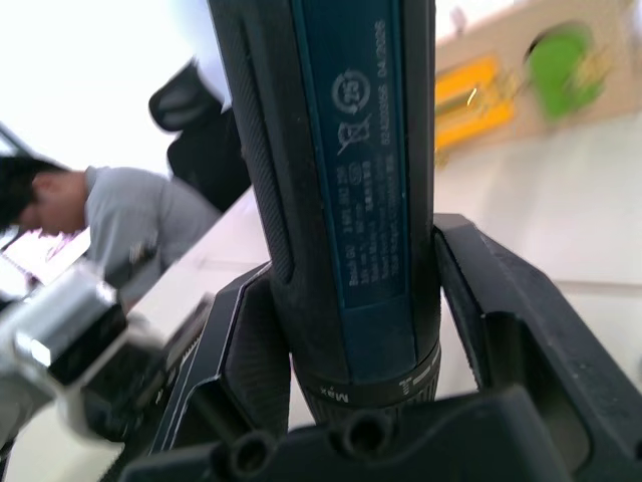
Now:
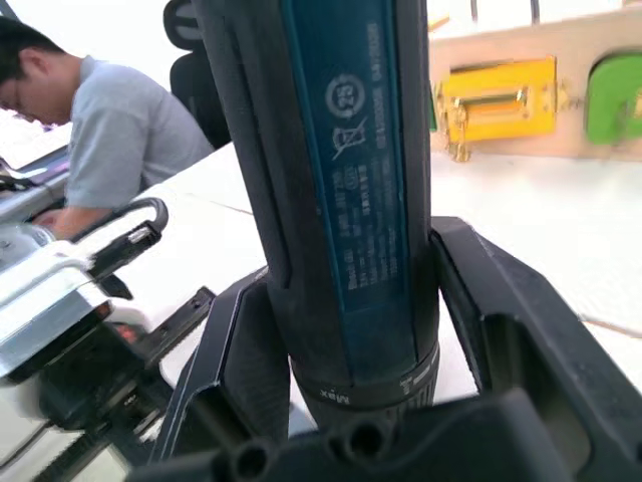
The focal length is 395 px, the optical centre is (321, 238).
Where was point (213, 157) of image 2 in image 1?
[222, 222]
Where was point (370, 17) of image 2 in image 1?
on the gripper
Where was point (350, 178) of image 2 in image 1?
moved
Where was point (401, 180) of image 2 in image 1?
on the gripper
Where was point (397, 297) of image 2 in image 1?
on the gripper
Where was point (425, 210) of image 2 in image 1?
on the gripper
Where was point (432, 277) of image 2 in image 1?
on the gripper
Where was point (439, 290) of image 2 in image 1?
on the gripper
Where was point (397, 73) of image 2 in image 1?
on the gripper
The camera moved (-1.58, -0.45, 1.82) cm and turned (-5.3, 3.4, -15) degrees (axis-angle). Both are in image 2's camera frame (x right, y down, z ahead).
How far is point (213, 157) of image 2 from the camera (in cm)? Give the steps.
In image 1: (222, 222)
Lens distortion: small
With the camera's turn undone = (222, 222) rotated by (5.3, -3.4, 15) degrees = (208, 156)
Parallax in x = 208 − 213 = -5 px, too small to triangulate
Depth by eye ≈ 57.9 cm
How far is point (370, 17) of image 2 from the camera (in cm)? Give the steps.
In image 1: it moves with the camera, so can't triangulate
Depth by eye ≈ 5.4 cm
